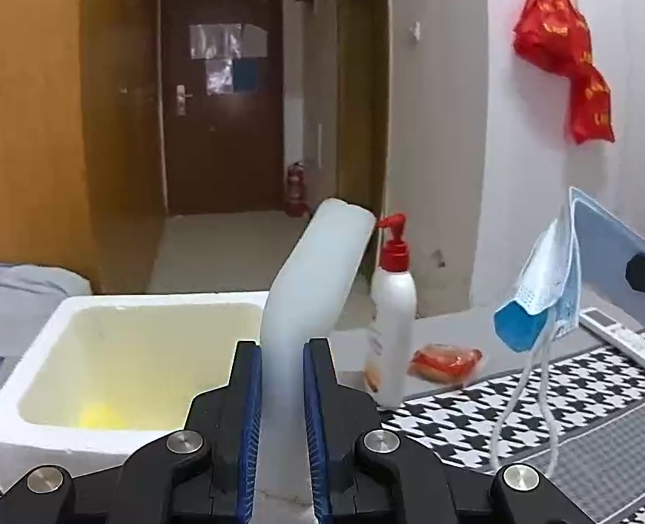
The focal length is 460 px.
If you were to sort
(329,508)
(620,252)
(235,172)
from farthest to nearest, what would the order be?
(235,172) → (620,252) → (329,508)

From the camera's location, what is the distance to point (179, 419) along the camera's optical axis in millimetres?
356

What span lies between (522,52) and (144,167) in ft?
6.980

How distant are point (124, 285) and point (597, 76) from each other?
2027mm

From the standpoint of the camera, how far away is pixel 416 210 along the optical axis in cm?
195.9

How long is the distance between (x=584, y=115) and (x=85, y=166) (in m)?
1.685

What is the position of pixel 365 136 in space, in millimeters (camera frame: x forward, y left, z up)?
(2860, -288, 806)

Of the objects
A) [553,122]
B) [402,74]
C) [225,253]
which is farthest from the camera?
[225,253]

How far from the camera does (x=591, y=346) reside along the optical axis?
55.7 centimetres

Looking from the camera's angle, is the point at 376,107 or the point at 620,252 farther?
the point at 376,107

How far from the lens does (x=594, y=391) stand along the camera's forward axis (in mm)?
464

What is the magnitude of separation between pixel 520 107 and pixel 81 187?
1450 millimetres

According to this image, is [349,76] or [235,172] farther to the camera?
[235,172]

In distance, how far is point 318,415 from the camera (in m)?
0.090

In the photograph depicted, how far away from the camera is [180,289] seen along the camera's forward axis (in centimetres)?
246.4

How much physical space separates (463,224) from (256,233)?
206.5 cm

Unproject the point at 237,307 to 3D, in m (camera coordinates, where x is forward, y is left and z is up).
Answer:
(0.333, 0.062, -0.034)

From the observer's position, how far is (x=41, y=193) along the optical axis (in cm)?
120.2

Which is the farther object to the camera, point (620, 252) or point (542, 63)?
point (542, 63)

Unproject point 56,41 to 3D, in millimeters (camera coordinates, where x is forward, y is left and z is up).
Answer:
(1052, 766, 641)

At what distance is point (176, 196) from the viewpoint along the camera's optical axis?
3.752m

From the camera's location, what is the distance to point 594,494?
32.2cm

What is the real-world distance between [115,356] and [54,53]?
117.6cm
